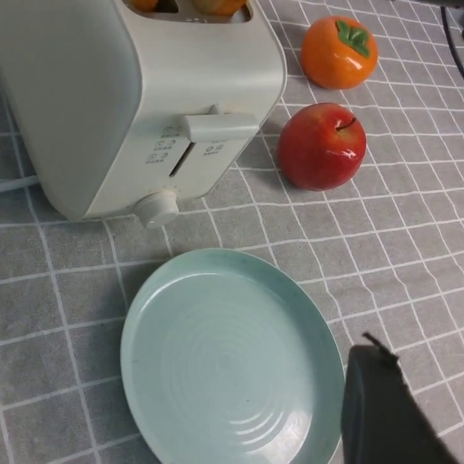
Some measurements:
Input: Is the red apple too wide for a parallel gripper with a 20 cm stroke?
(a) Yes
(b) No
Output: b
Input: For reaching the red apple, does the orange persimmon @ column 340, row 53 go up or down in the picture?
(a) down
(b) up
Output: a
